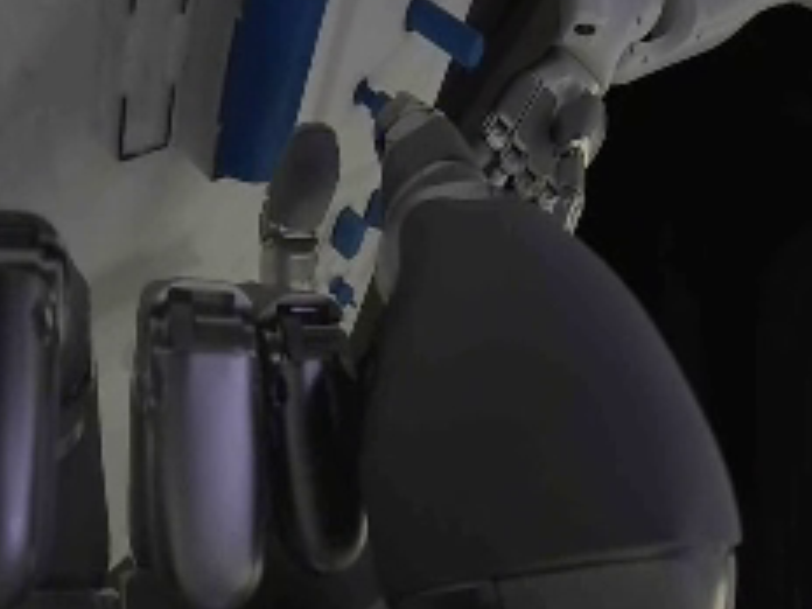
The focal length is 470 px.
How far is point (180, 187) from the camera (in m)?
0.175
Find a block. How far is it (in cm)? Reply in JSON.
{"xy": [271, 57], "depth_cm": 14.1}
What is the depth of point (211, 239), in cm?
20.5
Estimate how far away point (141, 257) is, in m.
0.172
